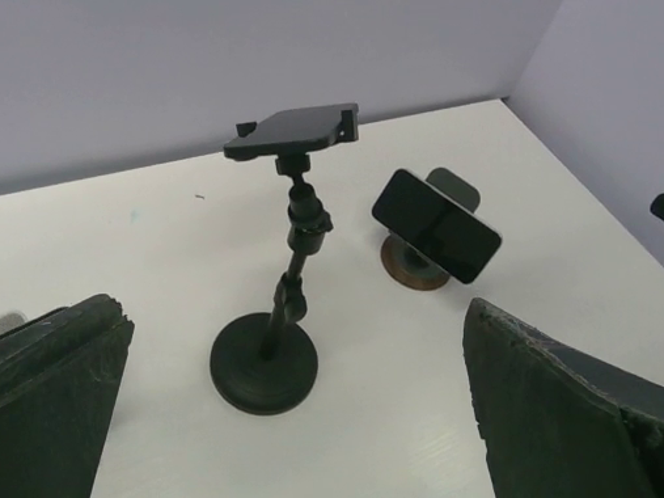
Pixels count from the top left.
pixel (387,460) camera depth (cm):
56.1
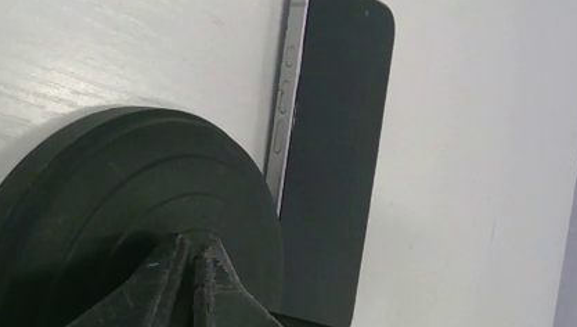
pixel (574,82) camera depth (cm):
62.9
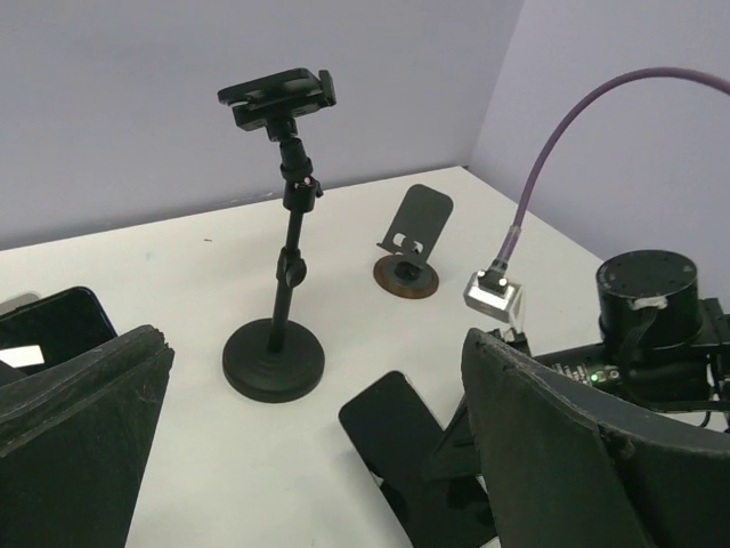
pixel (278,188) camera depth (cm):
82.8
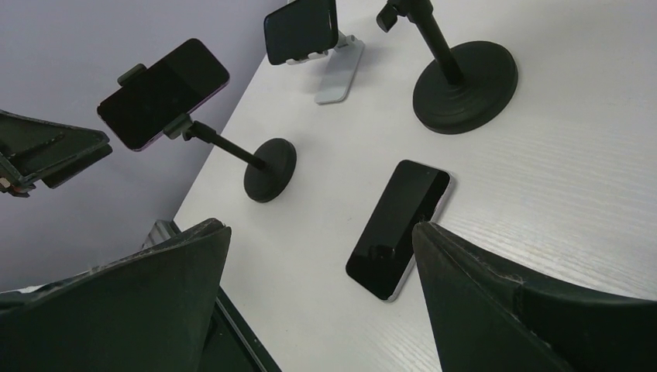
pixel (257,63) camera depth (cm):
80.9
